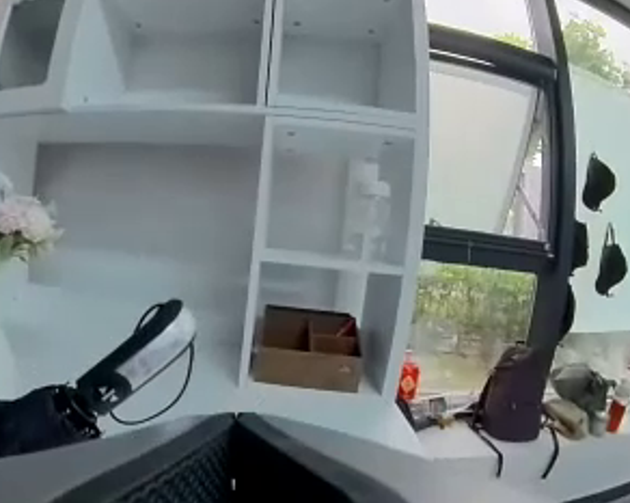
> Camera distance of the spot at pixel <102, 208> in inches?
30.4 inches
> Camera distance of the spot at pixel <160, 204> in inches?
31.5 inches
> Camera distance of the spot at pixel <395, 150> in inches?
25.5 inches
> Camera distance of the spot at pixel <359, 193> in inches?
24.1 inches
